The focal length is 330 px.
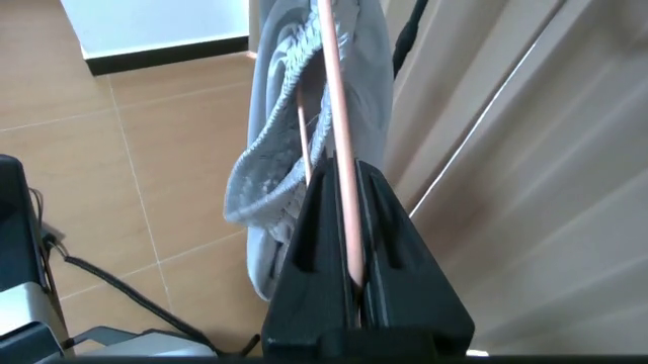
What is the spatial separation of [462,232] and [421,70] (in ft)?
1.505

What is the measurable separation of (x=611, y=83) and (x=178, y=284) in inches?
47.79

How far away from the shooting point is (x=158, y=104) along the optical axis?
1.567m

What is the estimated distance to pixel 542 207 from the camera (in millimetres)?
707

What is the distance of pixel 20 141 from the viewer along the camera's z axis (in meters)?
1.327

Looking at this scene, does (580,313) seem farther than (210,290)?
No

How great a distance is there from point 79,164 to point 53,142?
17.5 cm

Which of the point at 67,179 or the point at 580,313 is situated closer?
the point at 580,313

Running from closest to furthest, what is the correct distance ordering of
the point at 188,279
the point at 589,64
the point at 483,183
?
the point at 589,64 < the point at 483,183 < the point at 188,279

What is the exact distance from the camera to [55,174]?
126.7 cm

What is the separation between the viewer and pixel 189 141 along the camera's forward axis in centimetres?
146.3

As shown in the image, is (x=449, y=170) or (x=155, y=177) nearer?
(x=449, y=170)

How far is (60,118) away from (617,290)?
1965mm

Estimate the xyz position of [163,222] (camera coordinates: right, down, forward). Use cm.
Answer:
(-59.0, 15.0, 121.6)

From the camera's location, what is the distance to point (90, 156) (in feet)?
4.402

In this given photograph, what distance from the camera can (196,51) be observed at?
5.920 feet

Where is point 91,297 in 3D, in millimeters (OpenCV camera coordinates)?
(-729, 364, 1026)

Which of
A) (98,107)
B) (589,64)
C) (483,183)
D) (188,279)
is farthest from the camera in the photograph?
(98,107)

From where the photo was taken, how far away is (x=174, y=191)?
4.273 feet

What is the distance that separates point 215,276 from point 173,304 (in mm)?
151

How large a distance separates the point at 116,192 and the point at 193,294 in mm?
532

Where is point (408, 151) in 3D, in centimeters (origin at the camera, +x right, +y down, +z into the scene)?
(25.1, -9.2, 95.5)

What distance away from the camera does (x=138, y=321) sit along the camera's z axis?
100.5 cm
